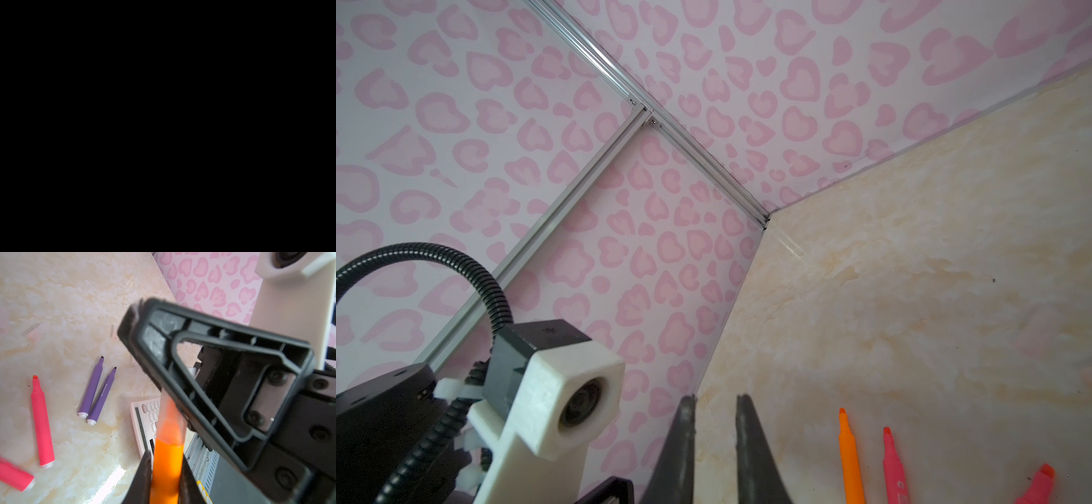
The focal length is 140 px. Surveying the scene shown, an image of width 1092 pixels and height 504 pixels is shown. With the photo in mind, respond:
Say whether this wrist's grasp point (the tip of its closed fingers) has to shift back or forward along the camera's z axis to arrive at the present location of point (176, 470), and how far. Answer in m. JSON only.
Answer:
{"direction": "back", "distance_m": 0.026}

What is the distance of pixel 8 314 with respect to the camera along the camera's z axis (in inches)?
8.21

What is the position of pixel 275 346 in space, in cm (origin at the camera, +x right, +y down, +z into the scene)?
(5.1, -1.4, 6.9)

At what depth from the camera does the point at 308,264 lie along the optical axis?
82mm

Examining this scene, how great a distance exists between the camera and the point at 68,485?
0.637ft

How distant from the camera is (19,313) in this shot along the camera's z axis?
22.0 cm

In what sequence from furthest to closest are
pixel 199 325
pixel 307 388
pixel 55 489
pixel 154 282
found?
pixel 154 282
pixel 55 489
pixel 307 388
pixel 199 325

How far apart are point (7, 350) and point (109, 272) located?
34.5 cm

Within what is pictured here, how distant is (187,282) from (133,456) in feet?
2.48

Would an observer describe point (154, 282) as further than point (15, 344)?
Yes

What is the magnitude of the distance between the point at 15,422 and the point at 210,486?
460 mm

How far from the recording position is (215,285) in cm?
66.9

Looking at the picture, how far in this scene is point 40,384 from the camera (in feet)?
0.68

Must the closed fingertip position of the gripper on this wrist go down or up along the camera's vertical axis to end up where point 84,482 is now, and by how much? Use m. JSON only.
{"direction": "down", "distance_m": 0.098}

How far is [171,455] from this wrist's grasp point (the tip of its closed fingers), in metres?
0.03

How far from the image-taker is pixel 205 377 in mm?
93

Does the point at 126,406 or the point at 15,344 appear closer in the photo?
the point at 15,344

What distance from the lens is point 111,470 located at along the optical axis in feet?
0.79

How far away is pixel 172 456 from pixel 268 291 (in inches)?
4.70

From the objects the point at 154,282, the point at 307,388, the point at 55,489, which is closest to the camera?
the point at 307,388

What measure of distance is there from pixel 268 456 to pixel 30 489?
25.3 cm

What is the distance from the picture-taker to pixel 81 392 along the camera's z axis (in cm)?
24.8

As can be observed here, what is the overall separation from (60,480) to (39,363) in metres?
0.17

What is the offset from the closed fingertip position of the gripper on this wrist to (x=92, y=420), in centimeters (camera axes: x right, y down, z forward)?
(-12.3, 1.7, 14.0)

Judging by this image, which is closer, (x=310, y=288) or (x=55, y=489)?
(x=310, y=288)

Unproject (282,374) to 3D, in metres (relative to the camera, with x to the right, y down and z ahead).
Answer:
(0.055, -0.001, 0.070)

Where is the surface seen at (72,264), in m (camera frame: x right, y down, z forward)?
(-0.228, -0.254, 0.328)
